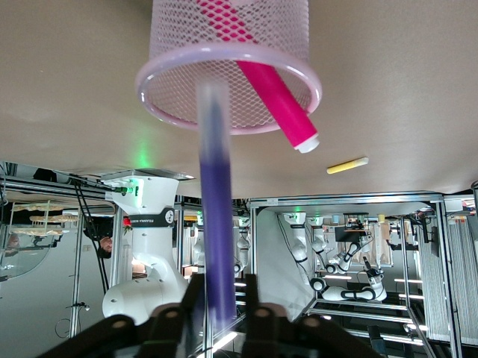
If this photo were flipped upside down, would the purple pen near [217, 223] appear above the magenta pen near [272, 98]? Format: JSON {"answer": "yes"}
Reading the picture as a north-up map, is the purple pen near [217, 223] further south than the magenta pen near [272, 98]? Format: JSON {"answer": "yes"}
